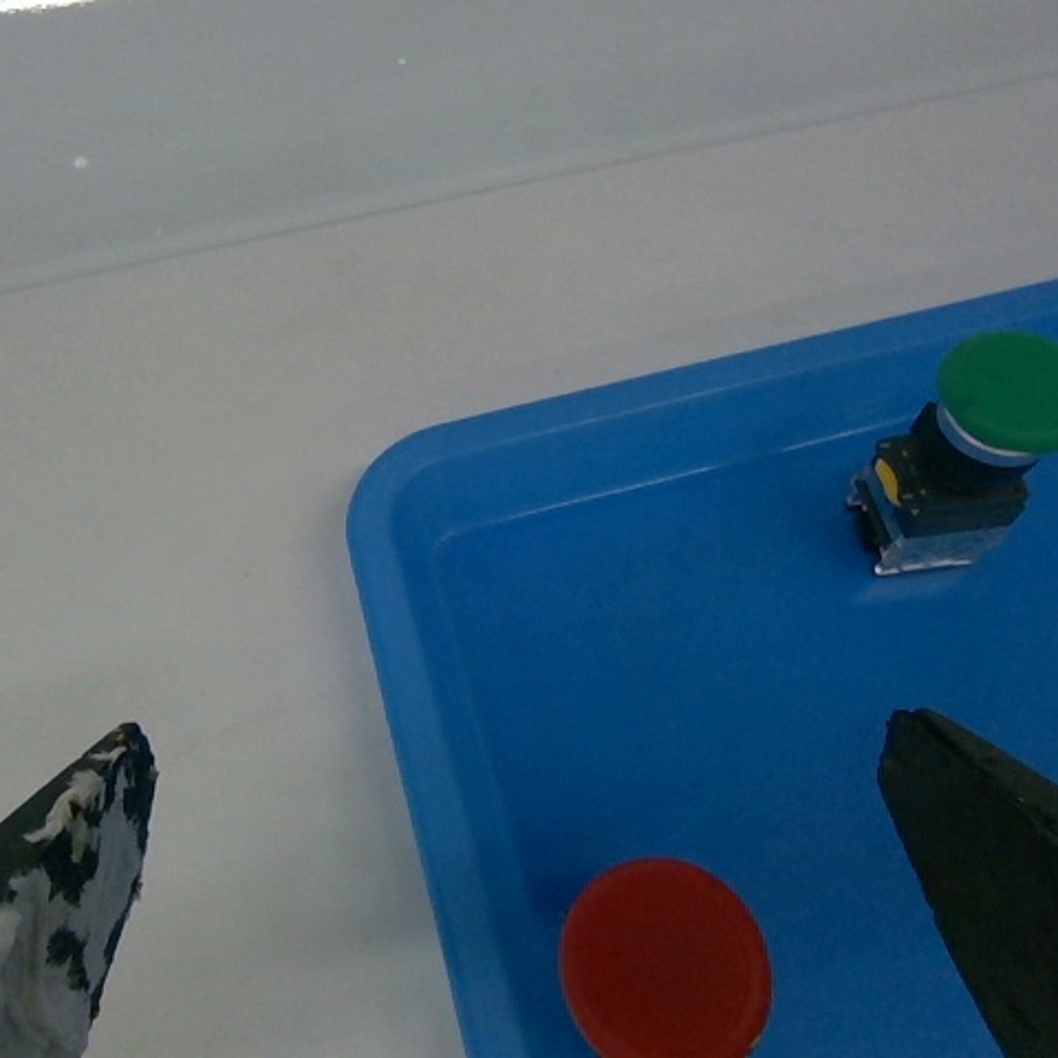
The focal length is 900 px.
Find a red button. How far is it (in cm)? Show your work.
Position in the image: (664, 964)
Edge pixels: (560, 957), (770, 957)
Apparent size = 770 − 560 = 210 px
Real size ≈ 3.7 cm
Depth = focal length × real size ÷ apparent size = 900 × 3.7 ÷ 210 = 15.9 cm
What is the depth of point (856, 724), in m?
0.260
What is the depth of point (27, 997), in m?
0.076
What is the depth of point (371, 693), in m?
0.275
